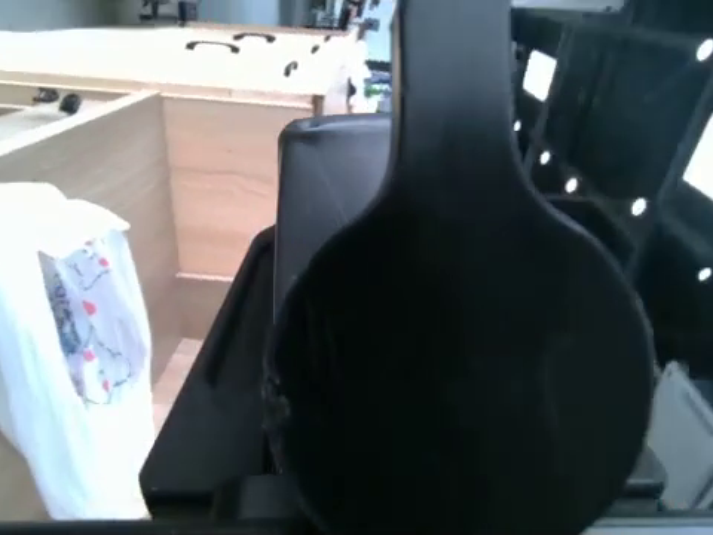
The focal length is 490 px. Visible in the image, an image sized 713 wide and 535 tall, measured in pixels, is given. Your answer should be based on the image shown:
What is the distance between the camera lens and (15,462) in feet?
1.615

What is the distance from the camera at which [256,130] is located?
78.0 centimetres

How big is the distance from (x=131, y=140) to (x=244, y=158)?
0.184 meters

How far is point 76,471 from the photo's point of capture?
15.70 inches

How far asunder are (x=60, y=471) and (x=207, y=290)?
0.513 metres

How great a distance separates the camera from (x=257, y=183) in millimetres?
819

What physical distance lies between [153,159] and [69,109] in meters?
0.211

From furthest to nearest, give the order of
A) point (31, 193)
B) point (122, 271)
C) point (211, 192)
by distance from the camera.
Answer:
point (211, 192) → point (122, 271) → point (31, 193)

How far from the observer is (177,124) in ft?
2.538

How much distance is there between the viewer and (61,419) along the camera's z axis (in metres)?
0.377

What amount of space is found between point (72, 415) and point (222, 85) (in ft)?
1.838

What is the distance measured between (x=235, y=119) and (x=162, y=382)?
18.53 inches

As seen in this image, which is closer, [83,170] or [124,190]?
[83,170]

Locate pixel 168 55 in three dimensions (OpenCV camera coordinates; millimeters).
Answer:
(-409, -461, 1019)

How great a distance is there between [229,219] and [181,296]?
18.3 cm

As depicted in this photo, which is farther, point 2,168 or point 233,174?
point 233,174

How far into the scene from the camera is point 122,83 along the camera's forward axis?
73.6 cm

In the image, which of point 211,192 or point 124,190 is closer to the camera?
point 124,190

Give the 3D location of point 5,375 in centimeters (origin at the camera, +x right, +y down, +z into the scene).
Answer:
(-27.1, 8.3, 35.1)

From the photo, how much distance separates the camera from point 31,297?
0.348 m

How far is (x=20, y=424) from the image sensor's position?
1.211 feet

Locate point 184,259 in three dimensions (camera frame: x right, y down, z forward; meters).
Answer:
(-0.320, -0.015, 0.881)

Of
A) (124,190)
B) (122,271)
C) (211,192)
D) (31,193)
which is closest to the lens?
(31,193)
